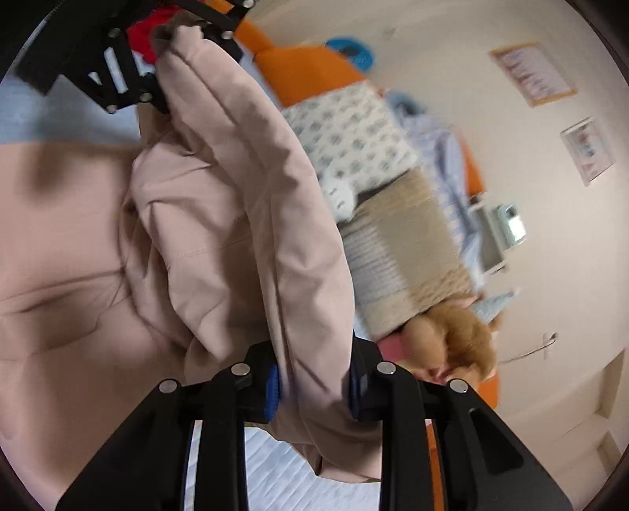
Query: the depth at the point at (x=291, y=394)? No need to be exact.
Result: 9 centimeters.
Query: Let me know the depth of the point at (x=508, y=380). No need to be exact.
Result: 84 centimeters.
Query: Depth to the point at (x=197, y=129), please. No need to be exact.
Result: 11 centimeters.
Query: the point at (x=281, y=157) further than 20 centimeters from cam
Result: No.
